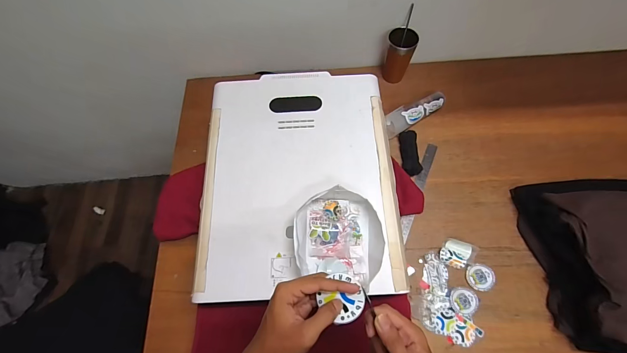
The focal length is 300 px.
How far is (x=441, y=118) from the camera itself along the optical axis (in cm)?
88.6

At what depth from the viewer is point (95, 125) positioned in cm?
161.9

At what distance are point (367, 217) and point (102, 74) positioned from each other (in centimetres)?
163.5

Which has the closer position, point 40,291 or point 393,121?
point 393,121

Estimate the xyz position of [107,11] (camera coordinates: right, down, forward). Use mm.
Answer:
(-988, -792, 1417)

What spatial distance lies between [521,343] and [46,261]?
205.0 cm

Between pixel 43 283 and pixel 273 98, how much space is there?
166.2 cm

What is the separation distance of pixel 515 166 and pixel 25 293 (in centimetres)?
220.3

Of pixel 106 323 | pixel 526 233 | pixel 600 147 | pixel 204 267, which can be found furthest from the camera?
pixel 106 323

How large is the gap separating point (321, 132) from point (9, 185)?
6.854 feet

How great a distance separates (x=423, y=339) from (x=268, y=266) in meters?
0.297

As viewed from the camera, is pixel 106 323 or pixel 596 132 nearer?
pixel 596 132

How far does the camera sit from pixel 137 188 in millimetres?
1640

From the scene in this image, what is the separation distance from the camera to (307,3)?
0.820 m

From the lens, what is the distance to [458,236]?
0.741 meters

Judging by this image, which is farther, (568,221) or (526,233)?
(526,233)

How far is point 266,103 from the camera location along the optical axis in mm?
702

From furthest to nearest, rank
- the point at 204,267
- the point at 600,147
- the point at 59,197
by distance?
1. the point at 59,197
2. the point at 600,147
3. the point at 204,267

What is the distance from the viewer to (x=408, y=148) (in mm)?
806

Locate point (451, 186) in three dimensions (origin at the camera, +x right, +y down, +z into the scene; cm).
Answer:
(36.8, 2.7, 78.7)

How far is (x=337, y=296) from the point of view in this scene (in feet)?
1.214

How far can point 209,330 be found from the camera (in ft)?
1.968

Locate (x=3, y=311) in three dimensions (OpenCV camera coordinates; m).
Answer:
(-1.479, 0.642, 1.412)
